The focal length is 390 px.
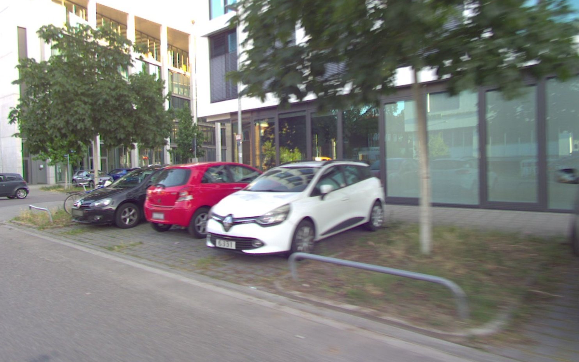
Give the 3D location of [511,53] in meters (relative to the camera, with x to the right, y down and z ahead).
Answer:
(2.43, -1.37, 4.41)

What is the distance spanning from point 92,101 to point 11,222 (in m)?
4.37

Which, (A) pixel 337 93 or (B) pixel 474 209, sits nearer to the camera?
(A) pixel 337 93

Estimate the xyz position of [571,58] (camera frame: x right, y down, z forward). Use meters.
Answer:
(3.65, -1.56, 5.26)

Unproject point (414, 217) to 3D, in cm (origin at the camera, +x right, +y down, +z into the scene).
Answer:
(288, 80, 924)

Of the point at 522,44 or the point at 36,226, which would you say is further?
the point at 36,226

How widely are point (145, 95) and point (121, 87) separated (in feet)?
2.36

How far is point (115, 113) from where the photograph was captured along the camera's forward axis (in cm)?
1162

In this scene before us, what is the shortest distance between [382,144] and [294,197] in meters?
6.64

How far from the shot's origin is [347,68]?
4791mm

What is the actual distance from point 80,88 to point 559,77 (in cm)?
1103

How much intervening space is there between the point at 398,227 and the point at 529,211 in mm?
3585

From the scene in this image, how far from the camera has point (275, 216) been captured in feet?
18.8

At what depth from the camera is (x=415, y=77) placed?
5.34 m

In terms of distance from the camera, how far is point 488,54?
4.69 m

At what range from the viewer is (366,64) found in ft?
14.5

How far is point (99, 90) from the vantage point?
1137 cm

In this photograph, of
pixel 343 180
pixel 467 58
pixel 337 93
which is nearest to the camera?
pixel 467 58

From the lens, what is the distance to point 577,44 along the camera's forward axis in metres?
4.68

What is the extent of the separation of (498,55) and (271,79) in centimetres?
280

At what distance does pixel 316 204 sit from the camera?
612cm

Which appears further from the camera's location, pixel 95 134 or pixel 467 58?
pixel 95 134

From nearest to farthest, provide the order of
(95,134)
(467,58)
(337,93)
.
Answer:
1. (467,58)
2. (337,93)
3. (95,134)
